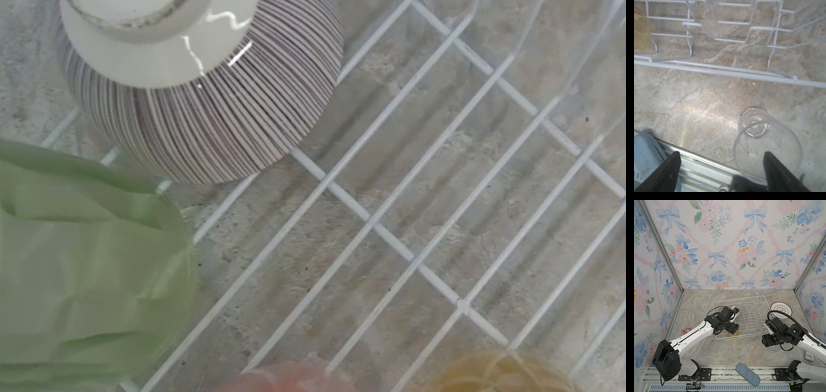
Prompt: Depth reading at the spot at (608,9)?
Response: 0.240 meters

Prompt: Please tell me the depth of the striped bowl at pixel (205,57) as seen from the camera.
Response: 0.203 meters

Prompt: Distance of the spot at (264,58) relative to the striped bowl at pixel (205,57)?
Response: 0.020 meters

Prompt: Nearer to camera: the spot at (69,271), or the spot at (359,106)?
Response: the spot at (69,271)

Prompt: Tell me if the spot at (126,210) is nearer to the camera than 0.1 meters. (Y/N)
Response: N

